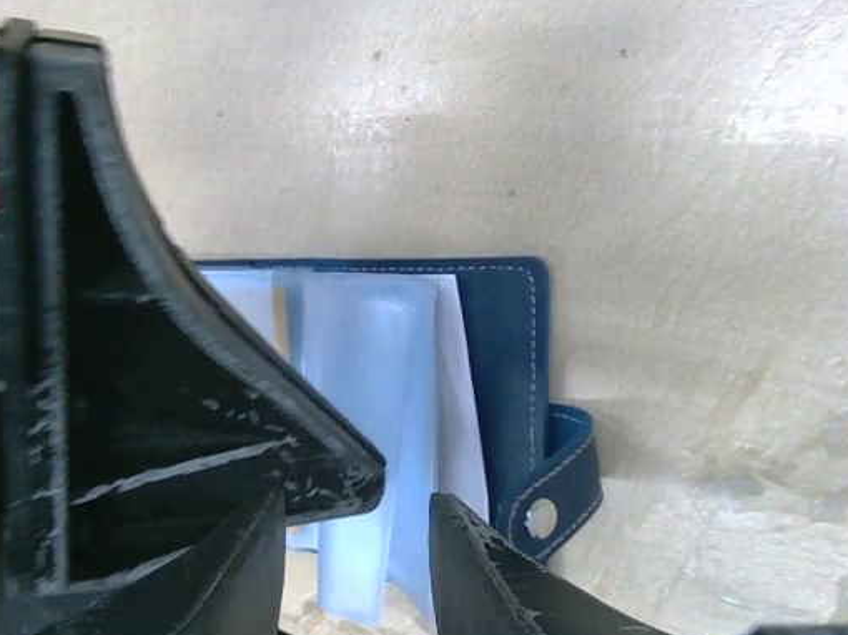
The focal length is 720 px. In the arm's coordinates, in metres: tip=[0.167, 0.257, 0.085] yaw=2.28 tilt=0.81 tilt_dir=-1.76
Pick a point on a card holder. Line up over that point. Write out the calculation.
Card holder: pixel (537, 431)
Where the gripper would land: (482, 444)
Error right in the picture: about 0.014 m
Error up in the picture: about 0.005 m
Picture right, in the arm's axes = (cos(yaw), sin(yaw)) = (cos(2.28), sin(2.28)) = (-0.651, 0.759)
Picture up, in the arm's axes = (-sin(yaw), cos(yaw)) = (-0.759, -0.651)
Move = error right * picture right + error up * picture up = 0.014 * (-0.651, 0.759) + 0.005 * (-0.759, -0.651) = (-0.013, 0.007) m
Target = tip + move = (0.167, 0.257) + (-0.013, 0.007) = (0.154, 0.264) m
Distance to move = sqrt((-0.013)^2 + 0.007^2) = 0.015 m
Already lined up (within 0.02 m)? 0.015 < 0.02, so yes
